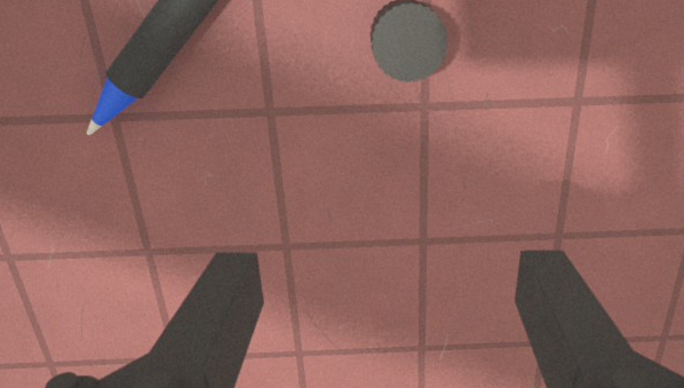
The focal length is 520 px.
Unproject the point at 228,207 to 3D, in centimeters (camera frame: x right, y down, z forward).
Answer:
(-4.2, 0.5, 19.7)

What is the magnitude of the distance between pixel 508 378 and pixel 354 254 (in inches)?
3.74

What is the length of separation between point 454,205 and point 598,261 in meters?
0.065

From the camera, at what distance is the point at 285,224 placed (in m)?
0.199

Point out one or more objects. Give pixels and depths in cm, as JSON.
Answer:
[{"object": "marker", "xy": [173, 21], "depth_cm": 15.8}, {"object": "cap", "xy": [407, 40], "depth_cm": 15.0}]

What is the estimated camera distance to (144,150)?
18.9 centimetres

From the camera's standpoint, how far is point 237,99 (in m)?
0.180

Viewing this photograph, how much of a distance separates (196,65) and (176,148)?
0.100ft

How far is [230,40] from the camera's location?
0.172 m

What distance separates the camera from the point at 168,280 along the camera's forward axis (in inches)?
8.30

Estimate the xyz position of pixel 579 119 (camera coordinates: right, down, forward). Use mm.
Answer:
(84, -26, 178)

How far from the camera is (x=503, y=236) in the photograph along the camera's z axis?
198 mm

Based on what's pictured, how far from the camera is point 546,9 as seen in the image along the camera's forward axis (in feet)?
0.539

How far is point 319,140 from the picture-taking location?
0.185m
